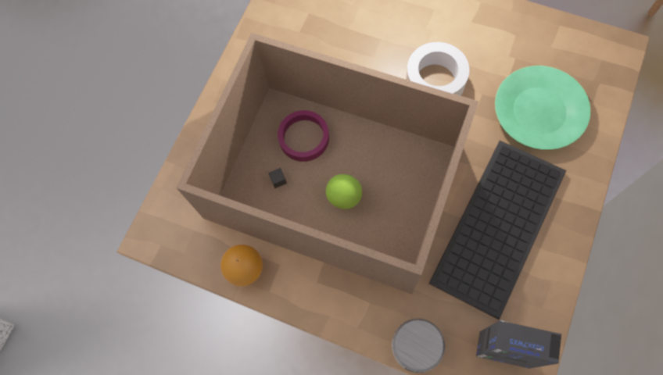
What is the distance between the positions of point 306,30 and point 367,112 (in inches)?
9.43

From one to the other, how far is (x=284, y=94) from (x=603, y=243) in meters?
1.17

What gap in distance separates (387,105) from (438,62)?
18.4 cm

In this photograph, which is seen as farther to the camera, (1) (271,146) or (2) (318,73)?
(1) (271,146)

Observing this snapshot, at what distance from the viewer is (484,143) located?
1.11 meters

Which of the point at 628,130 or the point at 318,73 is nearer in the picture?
the point at 318,73

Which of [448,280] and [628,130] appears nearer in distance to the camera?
[448,280]

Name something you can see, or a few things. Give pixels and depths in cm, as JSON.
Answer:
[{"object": "box", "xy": [519, 345], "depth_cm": 83.7}, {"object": "can", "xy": [418, 345], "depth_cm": 96.0}]

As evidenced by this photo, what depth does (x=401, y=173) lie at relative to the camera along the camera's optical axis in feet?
3.59

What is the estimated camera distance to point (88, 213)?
82.78 inches

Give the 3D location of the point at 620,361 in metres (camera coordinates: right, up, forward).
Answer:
(0.660, -0.397, 1.353)

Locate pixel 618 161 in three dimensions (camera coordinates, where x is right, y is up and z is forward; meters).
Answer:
(1.003, 0.092, 2.074)

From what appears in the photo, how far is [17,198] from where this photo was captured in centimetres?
213.6

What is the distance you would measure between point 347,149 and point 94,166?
1.38 metres

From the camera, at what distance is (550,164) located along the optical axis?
1.07 m

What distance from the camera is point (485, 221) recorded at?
104.2 centimetres

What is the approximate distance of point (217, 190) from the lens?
1.08 meters

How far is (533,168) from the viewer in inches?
42.20
